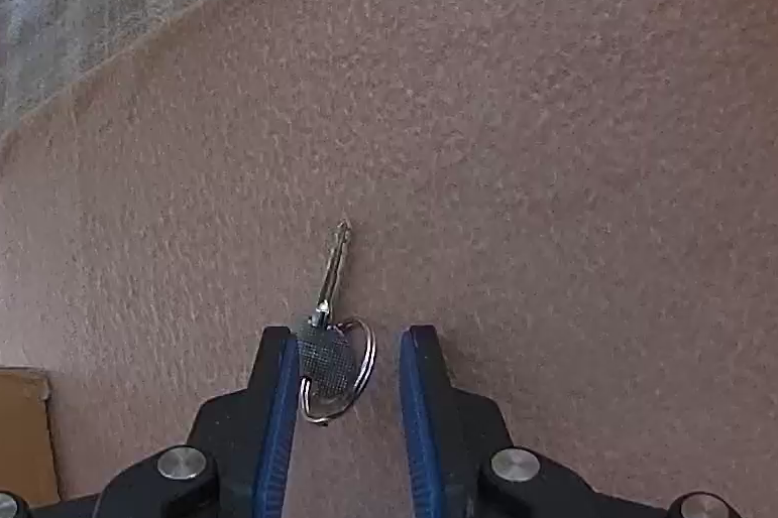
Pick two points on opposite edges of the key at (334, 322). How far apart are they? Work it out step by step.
True span: about 1.5 cm
Edge pixels: (296, 326), (362, 320)
Span in the image = sqrt((362 - 296)^2 + (326 - 320)^2) = 66 px
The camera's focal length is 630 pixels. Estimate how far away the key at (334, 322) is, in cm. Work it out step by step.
Distance = focal length * true span / span in the image = 630 * 1.5 / 66 = 14.3 cm
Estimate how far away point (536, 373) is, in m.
0.11
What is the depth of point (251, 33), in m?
0.17
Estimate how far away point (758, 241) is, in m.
0.10
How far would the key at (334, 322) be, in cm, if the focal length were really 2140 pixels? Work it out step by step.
Distance = focal length * true span / span in the image = 2140 * 1.5 / 66 = 48.6 cm
